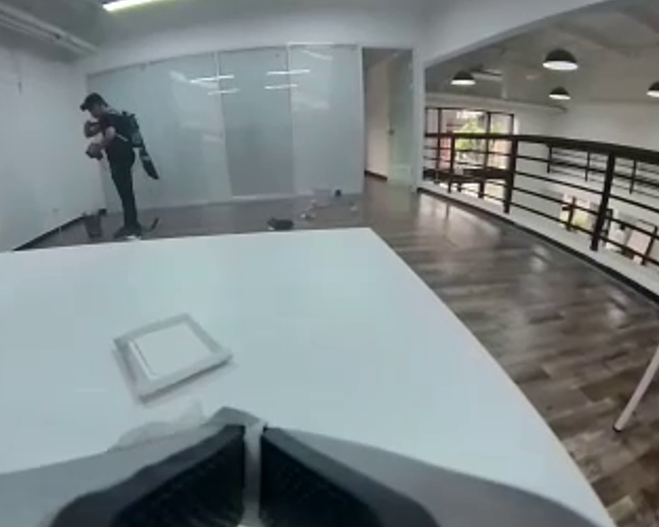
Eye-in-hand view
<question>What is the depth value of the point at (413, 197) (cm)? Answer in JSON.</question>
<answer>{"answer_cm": 467.1}</answer>
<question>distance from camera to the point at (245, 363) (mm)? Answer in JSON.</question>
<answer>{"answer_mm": 223}</answer>
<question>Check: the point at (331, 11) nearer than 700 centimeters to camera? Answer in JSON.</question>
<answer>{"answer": true}</answer>
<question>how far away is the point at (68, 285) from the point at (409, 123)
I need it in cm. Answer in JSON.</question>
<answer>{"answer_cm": 524.0}</answer>
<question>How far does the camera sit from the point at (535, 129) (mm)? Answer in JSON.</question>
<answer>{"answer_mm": 4499}</answer>
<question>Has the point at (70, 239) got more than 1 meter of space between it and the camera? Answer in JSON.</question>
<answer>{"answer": true}</answer>
